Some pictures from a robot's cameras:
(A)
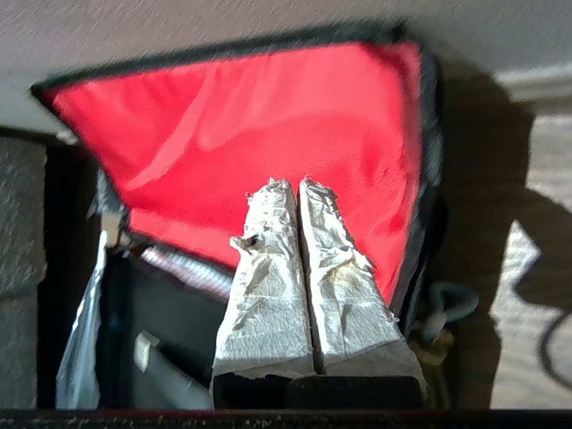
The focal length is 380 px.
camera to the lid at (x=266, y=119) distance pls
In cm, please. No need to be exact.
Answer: Around 26 centimetres.
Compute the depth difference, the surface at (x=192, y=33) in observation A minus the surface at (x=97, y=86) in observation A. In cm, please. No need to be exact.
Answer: Around -7 centimetres.
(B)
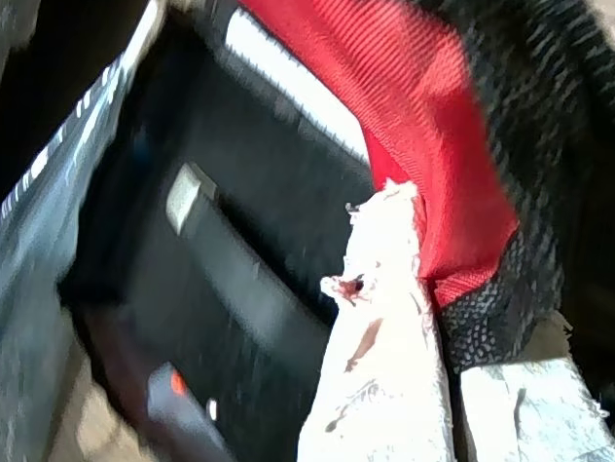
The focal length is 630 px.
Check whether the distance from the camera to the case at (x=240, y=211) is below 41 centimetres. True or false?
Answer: True.
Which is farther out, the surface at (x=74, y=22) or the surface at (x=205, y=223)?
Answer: The surface at (x=74, y=22).
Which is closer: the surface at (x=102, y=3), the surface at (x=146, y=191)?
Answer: The surface at (x=146, y=191).
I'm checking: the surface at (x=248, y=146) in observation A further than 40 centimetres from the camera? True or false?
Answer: False.
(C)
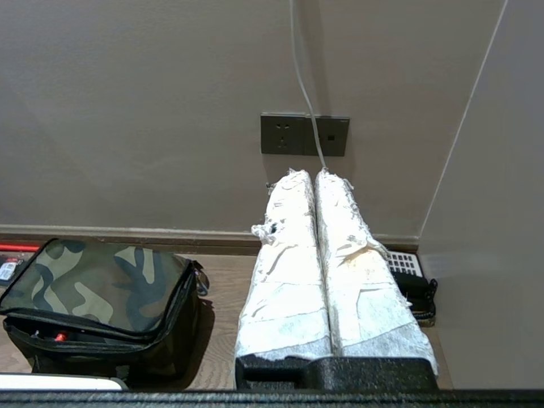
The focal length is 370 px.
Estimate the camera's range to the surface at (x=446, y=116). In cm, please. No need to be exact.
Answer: Around 73 centimetres.
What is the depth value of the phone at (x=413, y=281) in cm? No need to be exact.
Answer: Around 85 centimetres.
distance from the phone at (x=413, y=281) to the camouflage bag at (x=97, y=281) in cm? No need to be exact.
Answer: Around 68 centimetres.
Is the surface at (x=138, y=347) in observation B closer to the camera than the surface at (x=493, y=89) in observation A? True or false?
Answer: False.
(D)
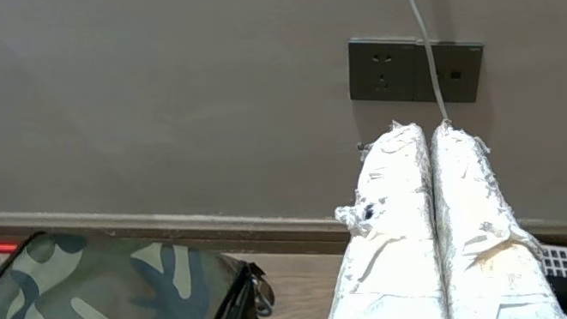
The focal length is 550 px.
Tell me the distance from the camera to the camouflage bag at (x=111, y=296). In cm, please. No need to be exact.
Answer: Around 75 centimetres.
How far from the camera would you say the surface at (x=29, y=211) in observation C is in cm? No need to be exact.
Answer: Around 95 centimetres.
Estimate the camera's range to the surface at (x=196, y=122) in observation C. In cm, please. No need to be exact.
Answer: Around 76 centimetres.
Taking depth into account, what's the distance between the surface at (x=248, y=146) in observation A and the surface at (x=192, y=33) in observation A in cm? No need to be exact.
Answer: Around 8 centimetres.
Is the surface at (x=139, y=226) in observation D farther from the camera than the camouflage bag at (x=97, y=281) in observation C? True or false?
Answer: True.
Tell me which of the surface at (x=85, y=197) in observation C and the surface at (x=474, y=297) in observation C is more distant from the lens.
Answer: The surface at (x=85, y=197) in observation C.
